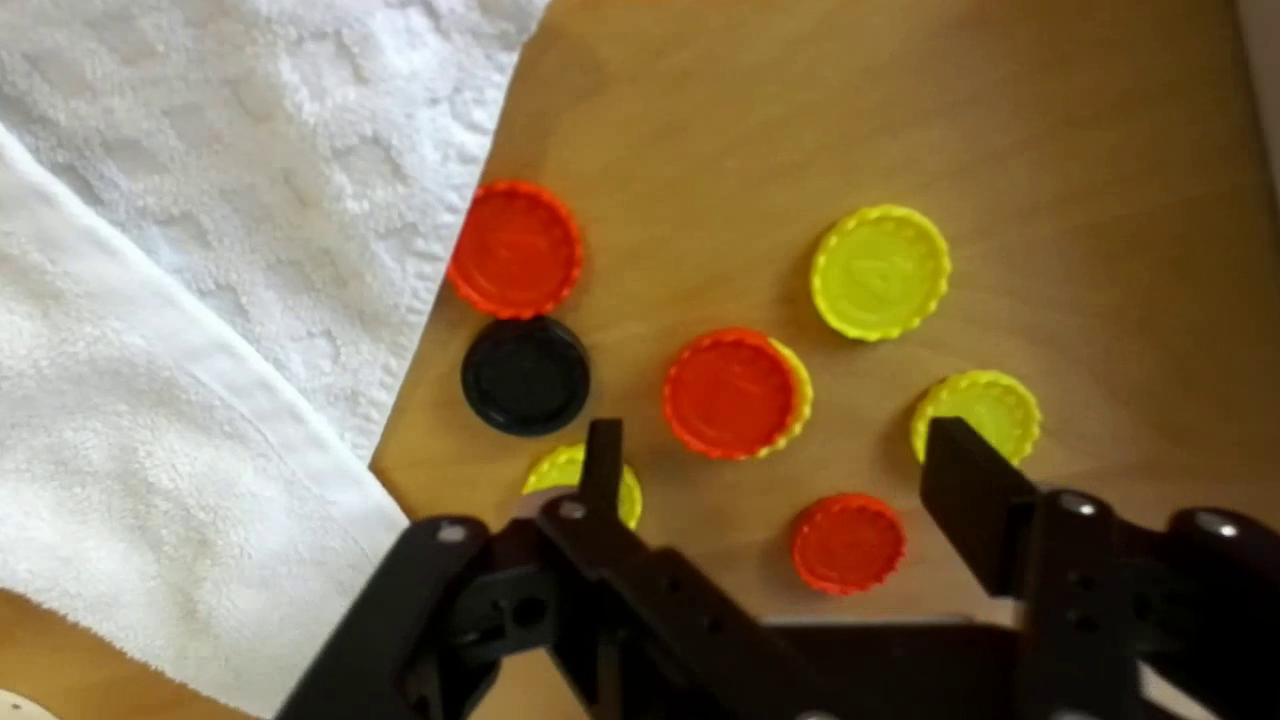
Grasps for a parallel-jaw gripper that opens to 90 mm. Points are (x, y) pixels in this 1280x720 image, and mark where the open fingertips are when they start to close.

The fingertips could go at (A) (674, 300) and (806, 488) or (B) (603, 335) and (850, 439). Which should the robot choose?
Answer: B

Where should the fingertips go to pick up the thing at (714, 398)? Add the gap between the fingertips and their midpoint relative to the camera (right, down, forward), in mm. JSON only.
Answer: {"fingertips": [[634, 439], [840, 343]], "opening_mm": 57, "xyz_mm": [23, 7, 186]}

